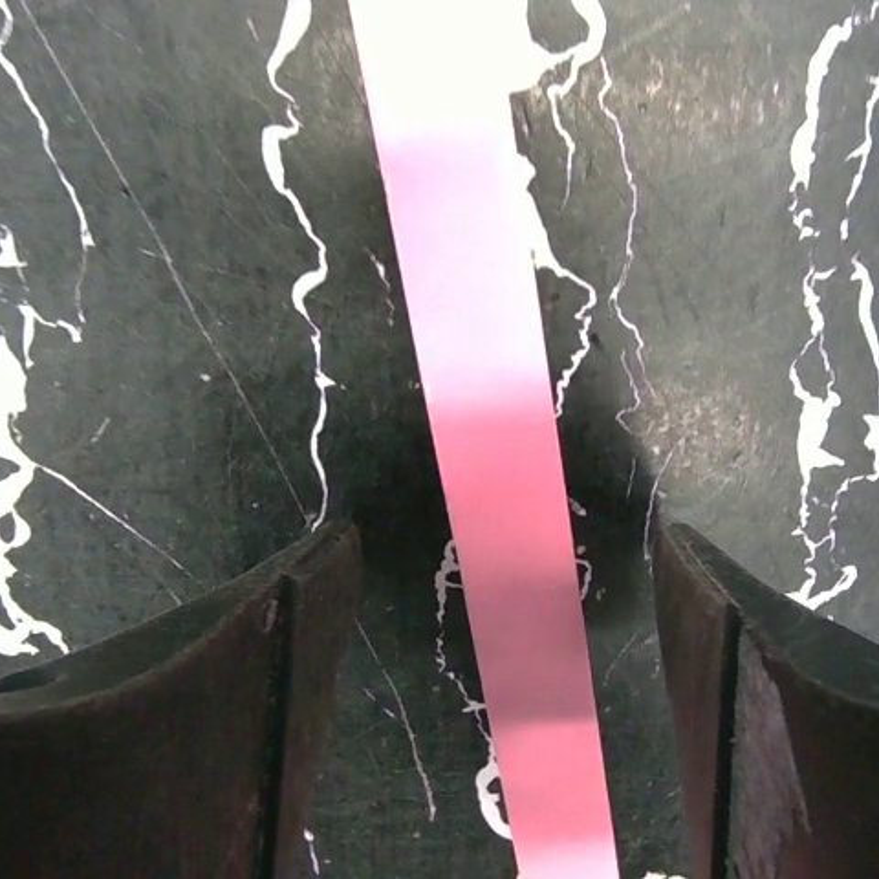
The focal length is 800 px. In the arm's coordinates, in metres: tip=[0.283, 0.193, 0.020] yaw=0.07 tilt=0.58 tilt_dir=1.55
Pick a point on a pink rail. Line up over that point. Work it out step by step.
Pink rail: at (489, 422)
Where the gripper would land: (500, 529)
Offset right in the image ≈ -0.002 m
Offset up in the image ≈ 0.021 m
Image right, in the arm's axes = (cos(yaw), sin(yaw)) = (cos(0.07), sin(0.07)) = (0.998, 0.070)
Image up, in the arm's axes = (-sin(yaw), cos(yaw)) = (-0.070, 0.998)
Move = offset right · image right + offset up · image up = -0.002 · (0.998, 0.070) + 0.021 · (-0.070, 0.998) = (-0.003, 0.021) m
New position = tip + move = (0.283, 0.193) + (-0.003, 0.021) = (0.280, 0.214) m
Length of the move = √((-0.003)² + 0.021²) = 0.021 m
Lined up already (within 0.02 m)? 0.021 ≥ 0.02, so no
